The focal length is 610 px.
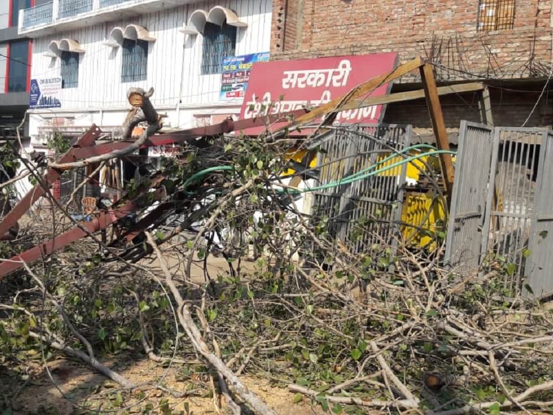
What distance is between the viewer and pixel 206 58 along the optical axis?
1708 centimetres

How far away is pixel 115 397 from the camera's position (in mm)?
4342

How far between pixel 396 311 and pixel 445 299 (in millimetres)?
518

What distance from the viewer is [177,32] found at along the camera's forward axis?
58.4 feet

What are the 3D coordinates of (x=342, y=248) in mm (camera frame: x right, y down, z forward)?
(601, 380, 5636)

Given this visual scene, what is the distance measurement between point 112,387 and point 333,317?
1845mm

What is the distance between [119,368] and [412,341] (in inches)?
91.8

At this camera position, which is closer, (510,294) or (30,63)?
(510,294)

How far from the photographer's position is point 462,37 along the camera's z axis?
35.8 ft

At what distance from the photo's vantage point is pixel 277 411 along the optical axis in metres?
4.35

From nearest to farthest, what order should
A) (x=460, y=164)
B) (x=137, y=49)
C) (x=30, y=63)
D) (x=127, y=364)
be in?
(x=127, y=364)
(x=460, y=164)
(x=137, y=49)
(x=30, y=63)

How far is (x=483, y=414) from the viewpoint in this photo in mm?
3990

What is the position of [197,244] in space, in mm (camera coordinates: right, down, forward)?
(-692, 327, 5368)

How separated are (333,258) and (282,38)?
406 inches

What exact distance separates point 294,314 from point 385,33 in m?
9.13

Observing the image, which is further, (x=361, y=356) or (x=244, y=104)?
(x=244, y=104)

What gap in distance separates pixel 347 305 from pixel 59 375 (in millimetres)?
2356

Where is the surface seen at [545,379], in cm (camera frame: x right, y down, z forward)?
(205, 131, 475)

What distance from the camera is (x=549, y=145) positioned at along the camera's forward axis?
721 cm

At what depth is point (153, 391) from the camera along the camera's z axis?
14.6ft

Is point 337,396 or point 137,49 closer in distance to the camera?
point 337,396

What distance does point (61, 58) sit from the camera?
869 inches

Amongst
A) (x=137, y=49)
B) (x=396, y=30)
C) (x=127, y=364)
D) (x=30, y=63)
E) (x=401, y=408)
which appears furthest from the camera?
(x=30, y=63)
